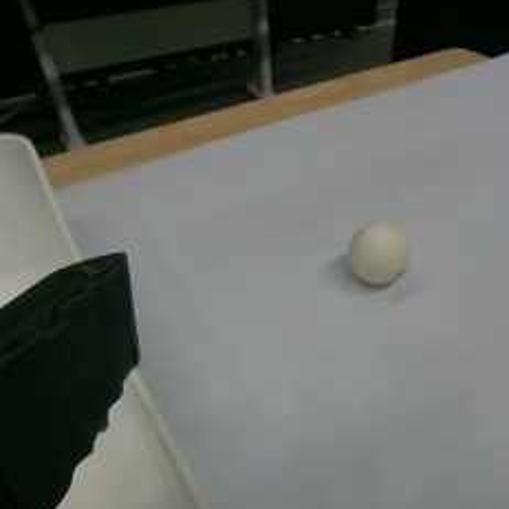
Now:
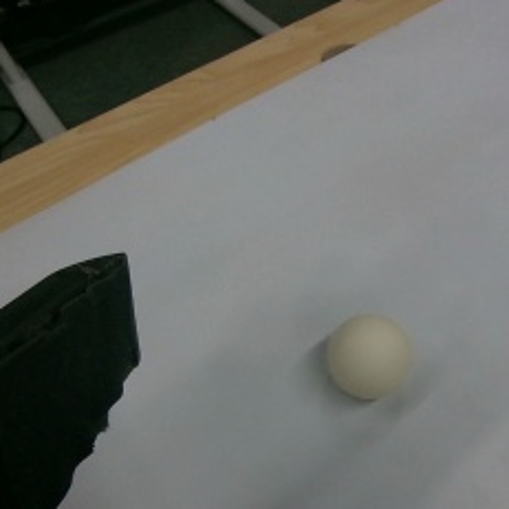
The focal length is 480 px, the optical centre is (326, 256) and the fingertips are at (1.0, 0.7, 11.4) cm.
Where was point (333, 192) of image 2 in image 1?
[356, 173]
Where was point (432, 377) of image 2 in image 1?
[429, 280]
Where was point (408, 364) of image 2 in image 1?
[410, 256]
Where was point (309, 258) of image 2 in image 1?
[334, 207]
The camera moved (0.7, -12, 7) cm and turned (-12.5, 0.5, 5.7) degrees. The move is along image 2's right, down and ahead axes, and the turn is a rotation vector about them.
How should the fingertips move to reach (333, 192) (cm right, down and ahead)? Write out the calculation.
Same point in image 1: (356, 173)
Lens distortion: small
With the camera's turn undone = (356, 173) rotated by (12.5, -0.5, -5.7) degrees = (339, 57)
Parallax in y = 57 - 192 = -135 px
Pixels from centre = 57 - 256 = -199 px
Depth = (focal length * move down - pixels from centre * move ahead) / parallax = (480 * (-12) - (-199) * 7) / (-135) = (-5760 - (-1393)) / (-135) = -4367 / (-135) = 32.3 cm
Right of the camera = (x - centre x) * depth / focal length = (333 - 326) * 32.3 / 480 = 0.5 cm
Down from the camera = (y - centre y) * depth / focal length = (192 - 256) * 32.3 / 480 = -4.3 cm
Offset = (right, down, depth) - fingertips = (0.5, -4.3, 32.3) - (1.0, 0.7, 11.4) = (-0.5, -5.0, 20.9) cm
Between the fingers? no
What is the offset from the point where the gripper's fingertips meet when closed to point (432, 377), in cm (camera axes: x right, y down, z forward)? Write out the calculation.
Same point in image 1: (429, 280)
Lens distortion: small
With the camera's turn undone = (429, 280) rotated by (12.5, -0.5, -5.7) degrees = (423, 164)
Parallax in y = 164 - 377 = -213 px
Pixels from centre = 164 - 256 = -92 px
Depth = (focal length * move down - pixels from centre * move ahead) / parallax = (480 * (-12) - (-92) * 7) / (-213) = (-5760 - (-644)) / (-213) = -5116 / (-213) = 24.0 cm
Right of the camera = (x - centre x) * depth / focal length = (432 - 326) * 24.0 / 480 = 5.3 cm
Down from the camera = (y - centre y) * depth / focal length = (377 - 256) * 24.0 / 480 = 6.0 cm
Offset = (right, down, depth) - fingertips = (5.3, 6.0, 24.0) - (1.0, 0.7, 11.4) = (4.3, 5.3, 12.6) cm
Between the fingers? no
